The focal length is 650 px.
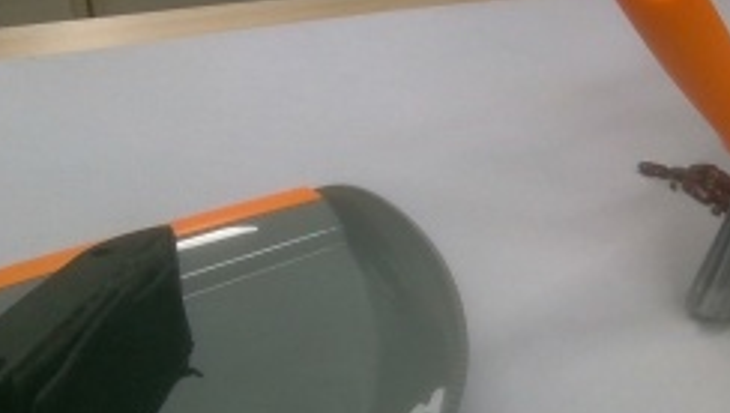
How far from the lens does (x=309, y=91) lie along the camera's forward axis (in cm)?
35.3

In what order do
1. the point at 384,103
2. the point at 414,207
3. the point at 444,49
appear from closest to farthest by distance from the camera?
the point at 414,207 < the point at 384,103 < the point at 444,49

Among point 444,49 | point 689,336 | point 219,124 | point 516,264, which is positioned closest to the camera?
point 689,336

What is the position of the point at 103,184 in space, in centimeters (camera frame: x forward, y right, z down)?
(26.9, -10.5, -0.9)

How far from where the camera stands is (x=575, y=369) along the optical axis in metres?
0.208

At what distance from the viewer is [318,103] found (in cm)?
34.4

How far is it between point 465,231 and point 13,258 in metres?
0.165

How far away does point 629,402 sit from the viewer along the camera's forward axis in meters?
0.198

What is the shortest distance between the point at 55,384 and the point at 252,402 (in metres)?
0.133

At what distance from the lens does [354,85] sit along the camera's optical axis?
1.196ft

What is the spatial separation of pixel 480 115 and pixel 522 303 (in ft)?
0.471

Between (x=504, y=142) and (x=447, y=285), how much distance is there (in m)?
0.135

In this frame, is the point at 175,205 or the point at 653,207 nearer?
the point at 175,205

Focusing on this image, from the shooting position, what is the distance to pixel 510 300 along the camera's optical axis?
0.760 ft

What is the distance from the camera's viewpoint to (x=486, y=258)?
250 millimetres

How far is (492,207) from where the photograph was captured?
279 mm

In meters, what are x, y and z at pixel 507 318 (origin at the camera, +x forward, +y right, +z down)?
(0.224, 0.050, 0.039)

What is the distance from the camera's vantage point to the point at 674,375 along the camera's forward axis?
0.208 metres

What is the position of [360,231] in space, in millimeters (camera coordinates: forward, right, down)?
(245, -1, 10)

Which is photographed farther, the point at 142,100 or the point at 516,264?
the point at 142,100

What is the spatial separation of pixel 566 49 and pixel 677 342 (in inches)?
10.65

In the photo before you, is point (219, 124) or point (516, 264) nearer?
point (516, 264)

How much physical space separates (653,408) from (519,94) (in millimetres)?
220
